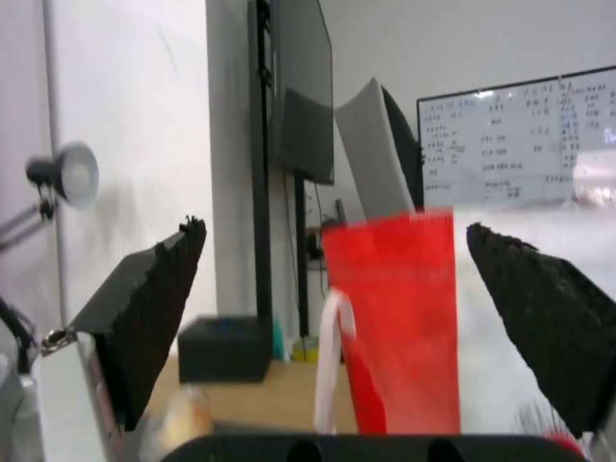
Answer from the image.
Distance of pixel (x=502, y=44) from the lens (centimetres)? 259 cm
I want the one farther from the camera, pixel (x=459, y=95) or pixel (x=391, y=133). pixel (x=459, y=95)
the depth at pixel (x=485, y=173) (centimetres)? 253 cm
Is pixel (x=22, y=187) farther from the camera than pixel (x=441, y=140), or is it the other way around? pixel (x=441, y=140)
depth of pixel (x=502, y=113)
I need it in centimetres. 250 cm
Roughly how far is pixel (x=459, y=95) from pixel (x=22, y=187) in the actual scene (centimetres)? 278 cm
